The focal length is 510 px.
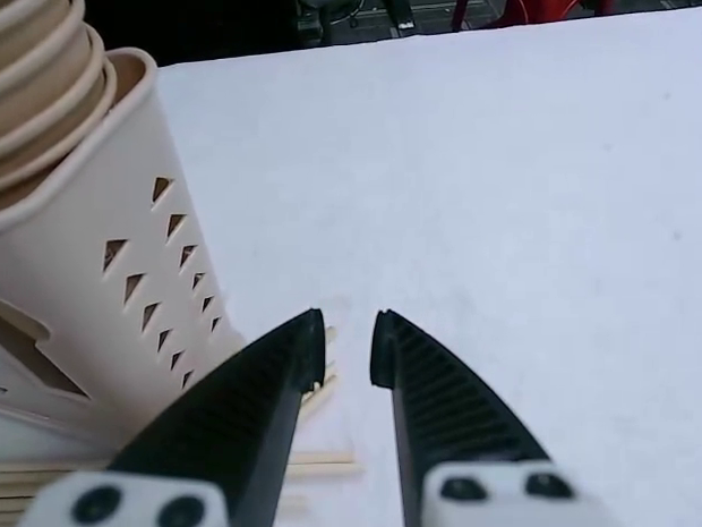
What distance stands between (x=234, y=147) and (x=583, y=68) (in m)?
0.260

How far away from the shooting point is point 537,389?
0.251 m

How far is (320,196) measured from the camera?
322 mm

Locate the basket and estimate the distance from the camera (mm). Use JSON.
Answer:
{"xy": [113, 298], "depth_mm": 145}

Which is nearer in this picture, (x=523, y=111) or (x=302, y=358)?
(x=302, y=358)

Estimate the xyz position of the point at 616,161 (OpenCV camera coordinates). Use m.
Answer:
(0.168, -0.065, 0.328)

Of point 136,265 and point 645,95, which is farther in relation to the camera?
point 645,95

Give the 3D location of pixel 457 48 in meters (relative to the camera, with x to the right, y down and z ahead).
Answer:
(0.083, -0.166, 0.397)

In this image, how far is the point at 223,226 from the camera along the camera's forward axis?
31.2 cm

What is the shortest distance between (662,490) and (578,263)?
11.7 centimetres

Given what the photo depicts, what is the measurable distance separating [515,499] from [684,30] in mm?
457

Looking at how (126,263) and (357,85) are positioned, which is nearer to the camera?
(126,263)

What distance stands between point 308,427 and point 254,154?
0.186 meters

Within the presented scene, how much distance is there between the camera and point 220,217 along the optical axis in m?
0.316

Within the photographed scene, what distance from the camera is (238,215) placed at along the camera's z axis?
31.5 cm

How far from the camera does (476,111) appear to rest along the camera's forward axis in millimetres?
359

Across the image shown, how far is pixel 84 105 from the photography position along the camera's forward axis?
11.4 cm

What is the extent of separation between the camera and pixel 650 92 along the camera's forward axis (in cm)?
36.3
